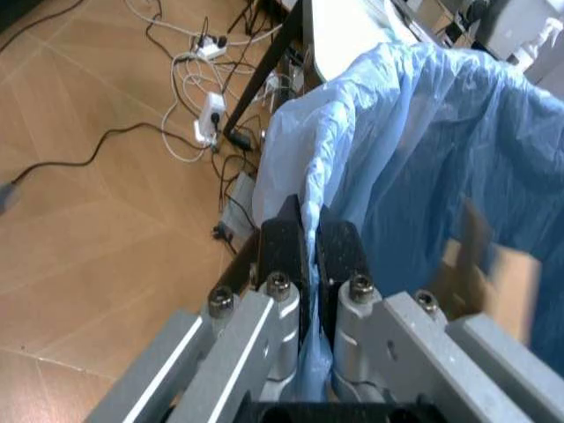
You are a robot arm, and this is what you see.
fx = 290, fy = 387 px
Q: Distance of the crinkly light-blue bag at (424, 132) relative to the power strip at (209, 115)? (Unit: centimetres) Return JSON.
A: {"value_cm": 111.7}
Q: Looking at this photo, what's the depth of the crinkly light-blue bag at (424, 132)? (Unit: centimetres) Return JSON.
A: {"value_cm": 17.6}
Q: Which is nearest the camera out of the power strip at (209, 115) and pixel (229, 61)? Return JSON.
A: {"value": "power strip at (209, 115)"}
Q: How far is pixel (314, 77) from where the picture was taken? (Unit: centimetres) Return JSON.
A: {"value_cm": 28.6}
